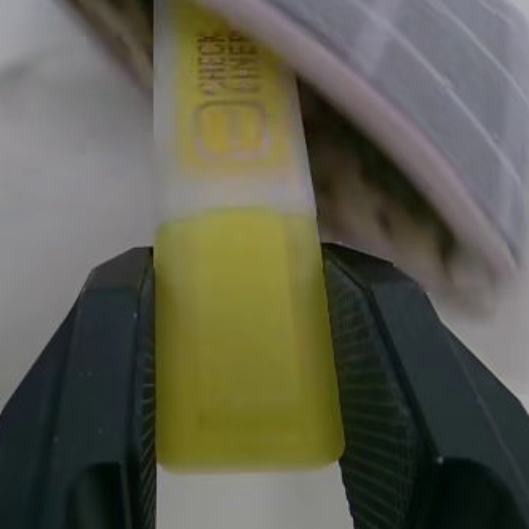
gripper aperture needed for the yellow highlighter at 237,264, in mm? 23
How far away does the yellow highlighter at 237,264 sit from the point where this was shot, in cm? 8.7
